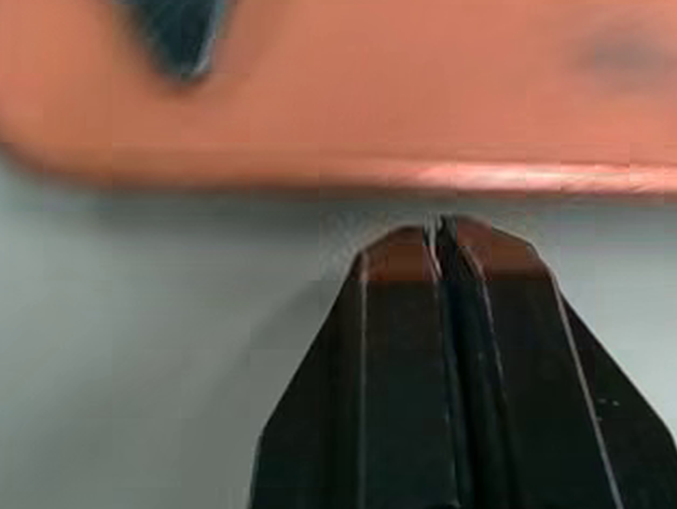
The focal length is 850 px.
camera-nearest of the point at (576, 124) and the point at (464, 246)	point at (464, 246)
Distance (the point at (464, 246), the point at (503, 361)) (metres)	0.018
spatial distance the point at (615, 1) to the point at (285, 16) (metres)	0.041
depth of the point at (285, 16) (metres)	0.100
Distance (the point at (514, 193), the point at (576, 124)) (metres)	0.012
